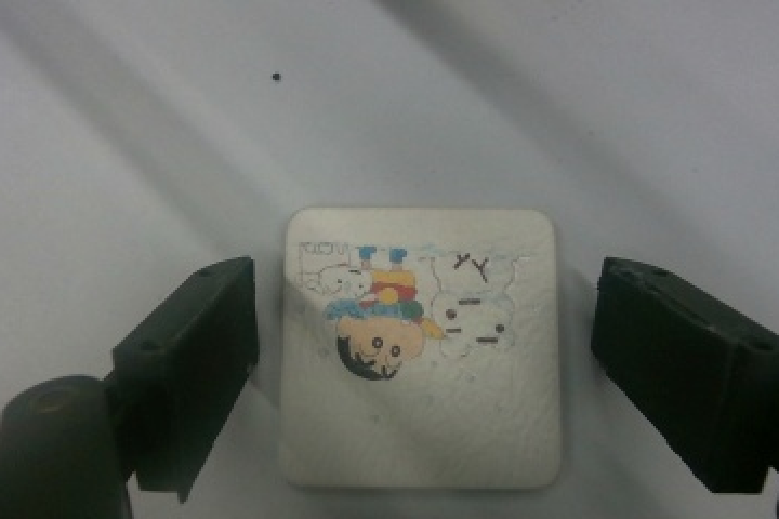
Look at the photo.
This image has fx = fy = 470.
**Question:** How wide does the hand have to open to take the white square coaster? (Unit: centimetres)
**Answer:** 5.8 cm

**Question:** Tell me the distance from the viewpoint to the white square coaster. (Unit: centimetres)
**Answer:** 10.0 cm

